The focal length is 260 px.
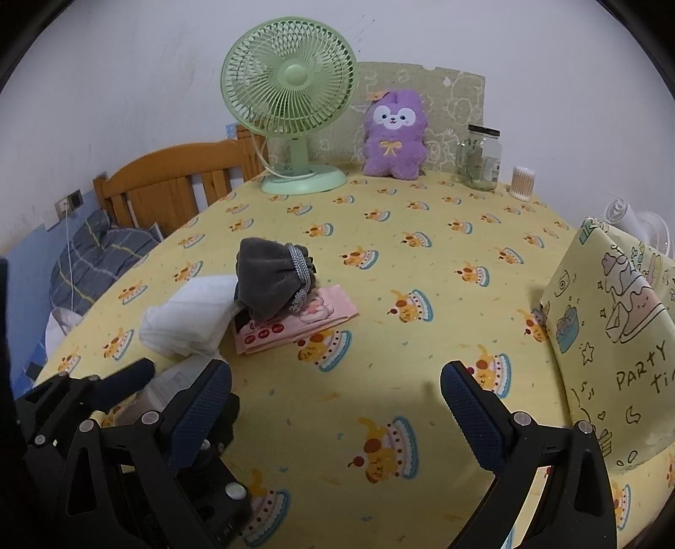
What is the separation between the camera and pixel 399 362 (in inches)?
6.22

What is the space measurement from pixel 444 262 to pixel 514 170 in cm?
39.8

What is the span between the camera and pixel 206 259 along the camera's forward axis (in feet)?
0.892

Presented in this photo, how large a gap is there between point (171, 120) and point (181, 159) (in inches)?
5.98

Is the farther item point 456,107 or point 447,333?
point 456,107

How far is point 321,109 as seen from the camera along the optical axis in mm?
338

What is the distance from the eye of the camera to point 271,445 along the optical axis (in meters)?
0.118

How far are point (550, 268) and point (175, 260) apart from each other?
456 millimetres

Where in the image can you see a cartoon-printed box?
(611, 320)

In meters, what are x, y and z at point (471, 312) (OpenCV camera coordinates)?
(0.109, 0.018, 0.189)

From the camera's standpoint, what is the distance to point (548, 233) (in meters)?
0.306

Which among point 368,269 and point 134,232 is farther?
point 134,232

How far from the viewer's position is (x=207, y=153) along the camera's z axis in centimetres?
61.9

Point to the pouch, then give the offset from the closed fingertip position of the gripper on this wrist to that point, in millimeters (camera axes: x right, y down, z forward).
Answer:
(273, 283), offset (-41, -40, 36)

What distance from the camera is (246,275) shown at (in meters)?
0.160

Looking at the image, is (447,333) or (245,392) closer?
(245,392)

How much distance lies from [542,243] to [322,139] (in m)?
0.541

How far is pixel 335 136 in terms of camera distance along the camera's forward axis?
1.862ft

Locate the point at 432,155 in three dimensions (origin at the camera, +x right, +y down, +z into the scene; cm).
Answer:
(23.5, -32.5, 53.9)
